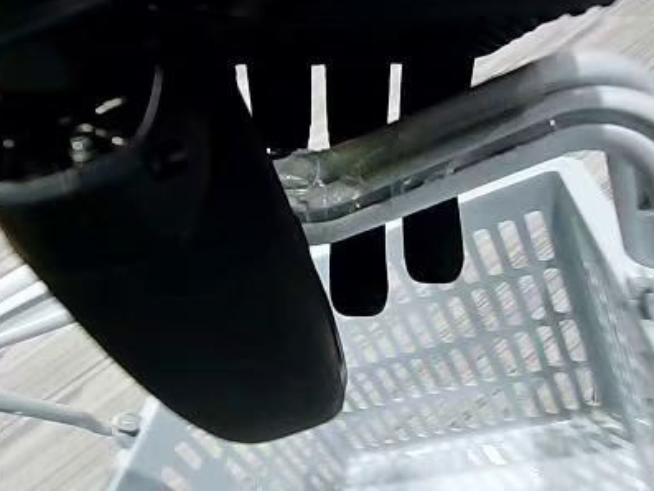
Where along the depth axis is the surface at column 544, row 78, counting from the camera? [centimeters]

9 cm

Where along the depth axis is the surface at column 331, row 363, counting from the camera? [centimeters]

9 cm

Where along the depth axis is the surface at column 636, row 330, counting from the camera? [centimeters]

21 cm

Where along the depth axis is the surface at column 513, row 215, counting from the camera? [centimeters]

29 cm

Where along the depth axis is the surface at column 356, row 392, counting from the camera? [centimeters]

38 cm

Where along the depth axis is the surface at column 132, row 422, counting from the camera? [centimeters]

27 cm

